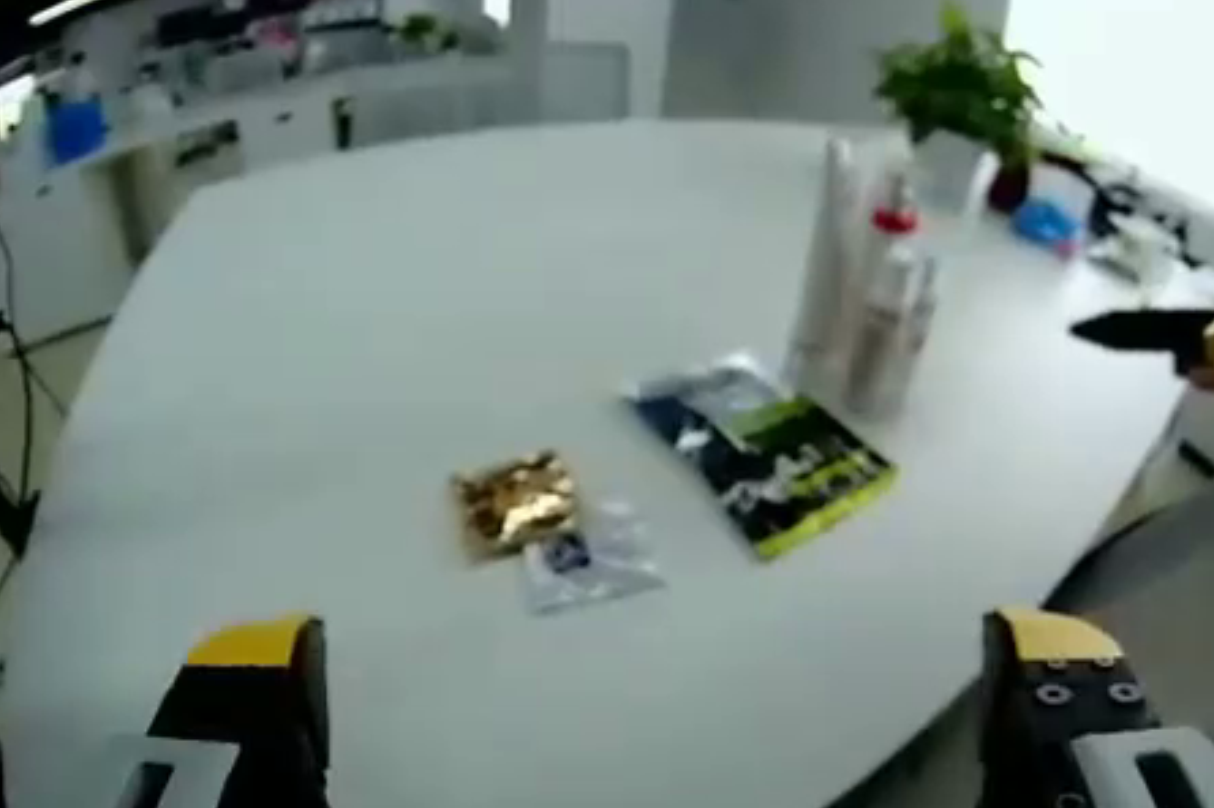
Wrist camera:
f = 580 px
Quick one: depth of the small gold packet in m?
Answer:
About 0.306 m
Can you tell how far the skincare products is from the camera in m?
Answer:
About 0.354 m
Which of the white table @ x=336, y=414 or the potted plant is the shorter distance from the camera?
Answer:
The white table
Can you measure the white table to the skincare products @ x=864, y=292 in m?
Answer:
About 0.360 m
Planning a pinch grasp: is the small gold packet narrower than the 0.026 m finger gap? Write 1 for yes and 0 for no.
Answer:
0
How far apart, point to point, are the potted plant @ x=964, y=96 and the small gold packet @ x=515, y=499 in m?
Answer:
About 0.997 m
